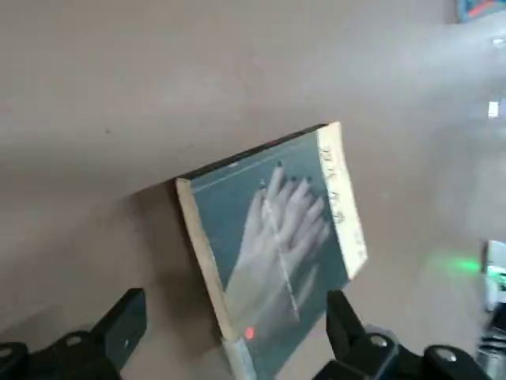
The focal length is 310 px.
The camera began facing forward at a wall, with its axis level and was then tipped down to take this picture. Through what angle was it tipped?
46 degrees
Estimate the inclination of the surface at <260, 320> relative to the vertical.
85 degrees
